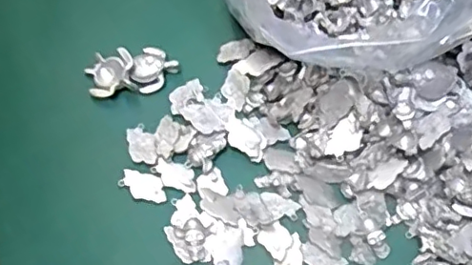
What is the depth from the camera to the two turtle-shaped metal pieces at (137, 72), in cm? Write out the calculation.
Opposite edges: (84, 73), (179, 64)
Real size across the line of sight ≈ 8.0 cm
Size in pixels = √((179 - 84)² + (73 - 64)²) = 95 px
Focal length ≈ 590 px
Distance = focal length · real size / size in pixels = 590 · 8.0 / 95 = 49.7 cm
